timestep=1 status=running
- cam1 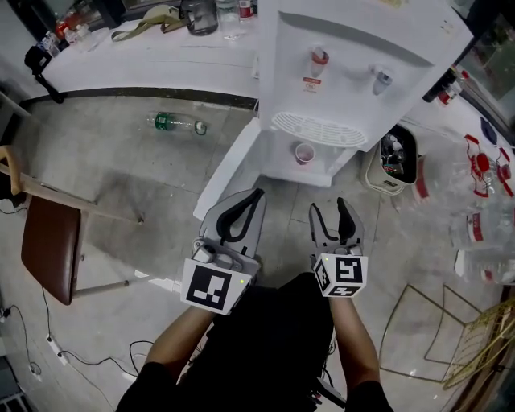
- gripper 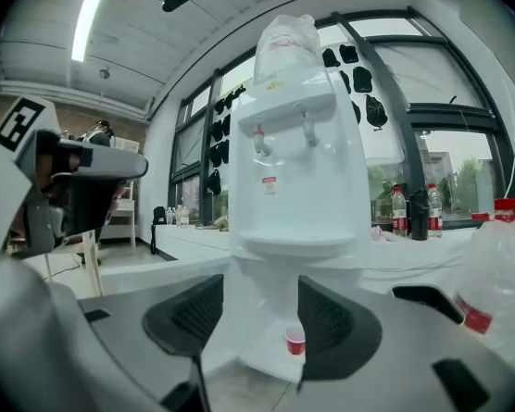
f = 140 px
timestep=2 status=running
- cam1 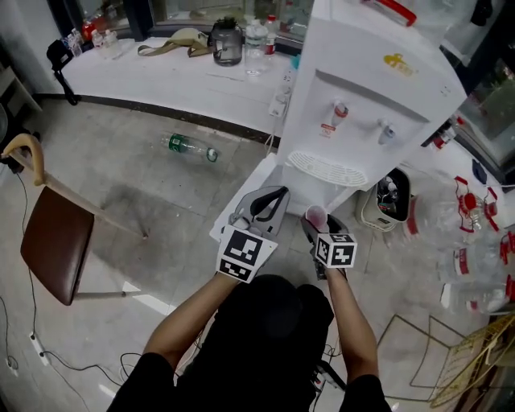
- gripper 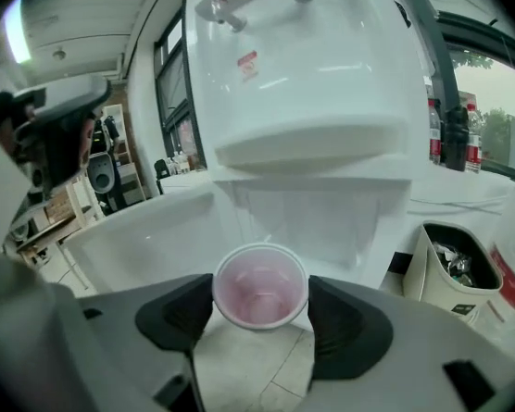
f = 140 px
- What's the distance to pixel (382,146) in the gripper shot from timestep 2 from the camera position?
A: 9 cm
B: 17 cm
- A
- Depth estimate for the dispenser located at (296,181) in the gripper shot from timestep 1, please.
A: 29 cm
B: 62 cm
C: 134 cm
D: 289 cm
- A
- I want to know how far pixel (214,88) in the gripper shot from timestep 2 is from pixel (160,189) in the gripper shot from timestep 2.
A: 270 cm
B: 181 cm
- B
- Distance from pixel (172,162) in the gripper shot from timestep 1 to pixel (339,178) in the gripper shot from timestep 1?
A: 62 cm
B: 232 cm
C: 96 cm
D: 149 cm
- B
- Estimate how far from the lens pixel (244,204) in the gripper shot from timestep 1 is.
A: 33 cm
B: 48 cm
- A
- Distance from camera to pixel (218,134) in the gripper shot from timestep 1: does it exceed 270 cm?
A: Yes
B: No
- B
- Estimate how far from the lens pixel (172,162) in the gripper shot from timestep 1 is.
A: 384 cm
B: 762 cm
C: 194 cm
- C
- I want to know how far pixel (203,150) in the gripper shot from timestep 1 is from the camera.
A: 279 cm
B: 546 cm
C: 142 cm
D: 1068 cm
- C
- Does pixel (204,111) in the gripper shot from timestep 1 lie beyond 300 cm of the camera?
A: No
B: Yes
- A
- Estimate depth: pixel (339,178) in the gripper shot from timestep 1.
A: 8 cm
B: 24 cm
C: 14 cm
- B
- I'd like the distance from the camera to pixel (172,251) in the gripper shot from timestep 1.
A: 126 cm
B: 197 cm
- A
